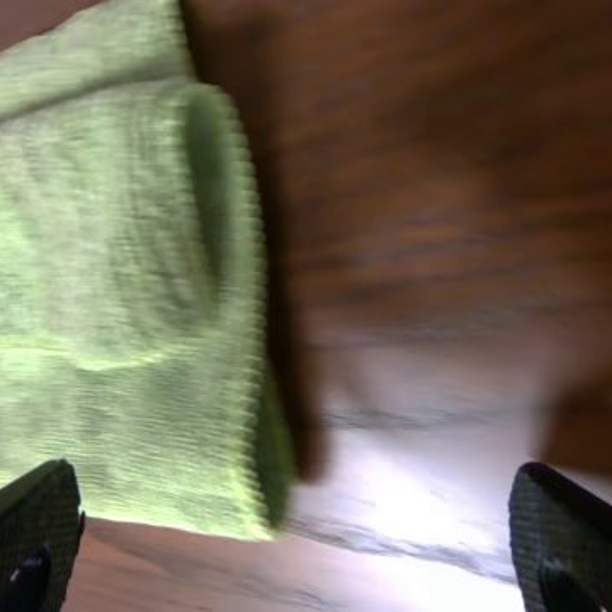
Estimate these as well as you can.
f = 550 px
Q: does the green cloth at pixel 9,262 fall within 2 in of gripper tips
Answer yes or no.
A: no
